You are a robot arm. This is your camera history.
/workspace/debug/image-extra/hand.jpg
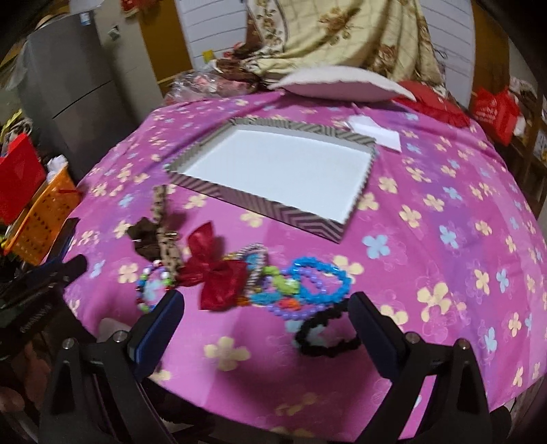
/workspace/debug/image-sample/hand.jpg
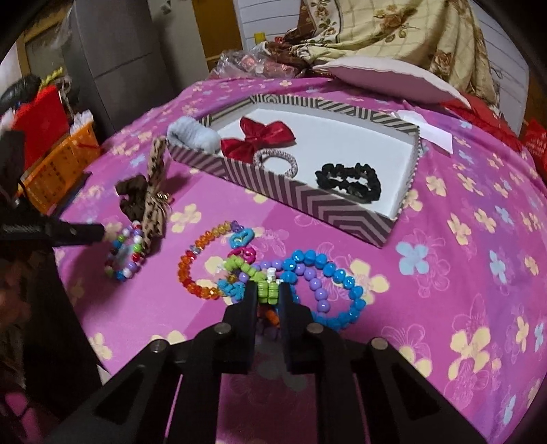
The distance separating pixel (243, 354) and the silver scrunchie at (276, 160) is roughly 23.2 cm.
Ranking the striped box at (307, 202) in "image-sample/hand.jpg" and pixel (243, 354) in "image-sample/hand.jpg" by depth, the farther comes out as the striped box at (307, 202) in "image-sample/hand.jpg".
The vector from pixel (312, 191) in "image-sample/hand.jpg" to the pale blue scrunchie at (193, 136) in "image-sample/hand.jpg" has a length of 20.9 cm.
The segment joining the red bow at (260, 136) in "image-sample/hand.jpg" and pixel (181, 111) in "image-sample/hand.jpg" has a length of 43.1 cm.
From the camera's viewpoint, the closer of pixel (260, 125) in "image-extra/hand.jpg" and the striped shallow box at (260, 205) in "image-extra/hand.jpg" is the striped shallow box at (260, 205) in "image-extra/hand.jpg".
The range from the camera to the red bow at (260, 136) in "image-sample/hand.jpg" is 27.0 cm.
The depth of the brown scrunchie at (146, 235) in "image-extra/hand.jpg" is 25.8 cm.
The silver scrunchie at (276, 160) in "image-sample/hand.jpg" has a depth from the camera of 25.3 cm.
